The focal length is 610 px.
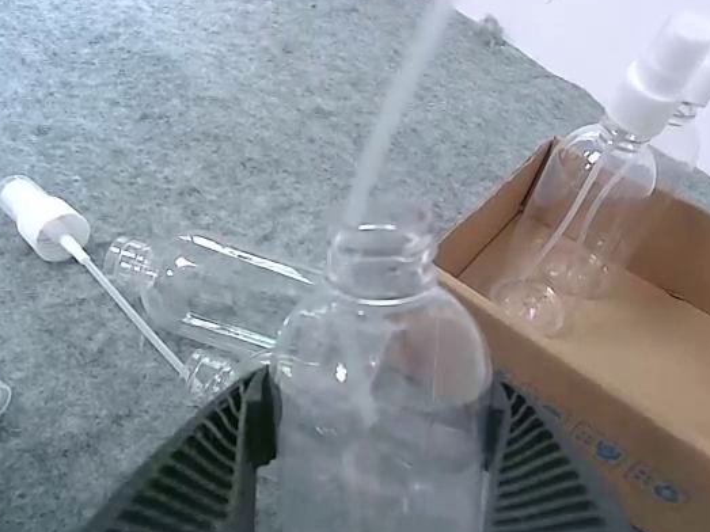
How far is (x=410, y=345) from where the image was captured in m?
0.13

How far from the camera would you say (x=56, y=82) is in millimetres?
365

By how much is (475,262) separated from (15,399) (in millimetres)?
210

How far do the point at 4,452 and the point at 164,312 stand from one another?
7.4cm

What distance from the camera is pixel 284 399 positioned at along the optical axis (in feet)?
0.42

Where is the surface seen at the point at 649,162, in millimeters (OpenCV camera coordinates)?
(115, -41, 235)

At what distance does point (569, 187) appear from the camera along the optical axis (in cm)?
24.9

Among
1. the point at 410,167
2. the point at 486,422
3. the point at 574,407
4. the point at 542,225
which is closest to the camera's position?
the point at 486,422

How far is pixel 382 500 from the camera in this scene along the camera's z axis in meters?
0.13

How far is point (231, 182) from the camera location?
32.7 cm

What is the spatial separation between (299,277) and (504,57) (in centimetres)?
34.3

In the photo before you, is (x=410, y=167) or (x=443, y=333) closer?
(x=443, y=333)

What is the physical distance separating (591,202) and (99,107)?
0.27 meters

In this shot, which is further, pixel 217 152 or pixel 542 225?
pixel 217 152

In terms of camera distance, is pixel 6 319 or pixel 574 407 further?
pixel 6 319

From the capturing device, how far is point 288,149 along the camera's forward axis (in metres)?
0.36

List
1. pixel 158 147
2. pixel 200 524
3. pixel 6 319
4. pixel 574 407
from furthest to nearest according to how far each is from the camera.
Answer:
1. pixel 158 147
2. pixel 6 319
3. pixel 574 407
4. pixel 200 524

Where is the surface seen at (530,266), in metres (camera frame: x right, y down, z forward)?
(0.086, 0.000, 0.297)

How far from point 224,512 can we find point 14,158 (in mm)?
279

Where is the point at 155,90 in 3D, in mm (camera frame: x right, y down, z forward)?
(-120, -106, 377)

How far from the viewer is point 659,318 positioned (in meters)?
0.32

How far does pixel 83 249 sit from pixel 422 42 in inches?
13.75

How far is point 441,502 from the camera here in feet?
0.42
